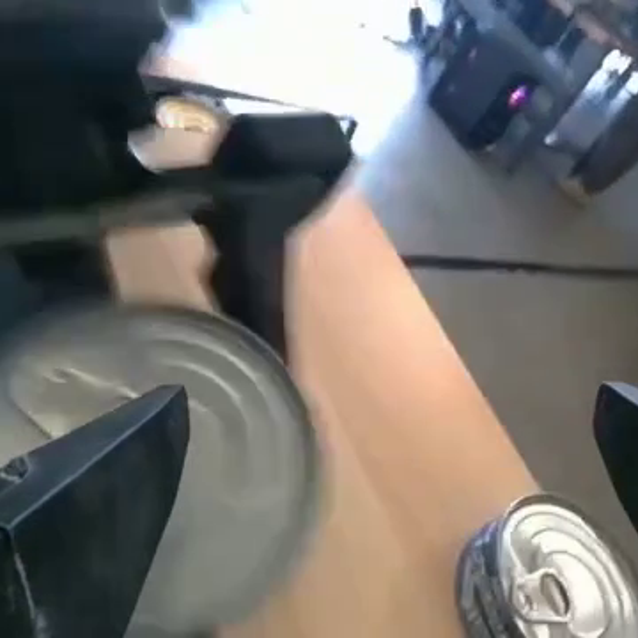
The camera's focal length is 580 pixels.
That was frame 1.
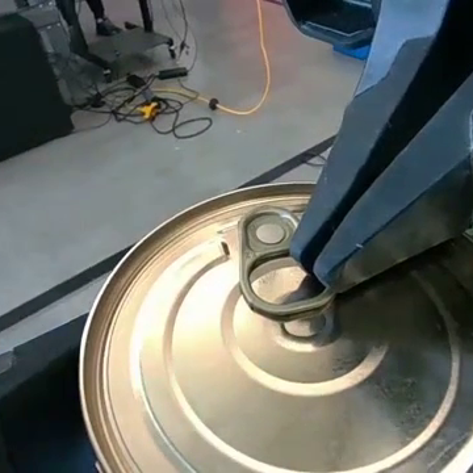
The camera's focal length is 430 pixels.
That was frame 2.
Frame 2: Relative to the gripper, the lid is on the right.
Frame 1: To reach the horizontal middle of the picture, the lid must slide left.
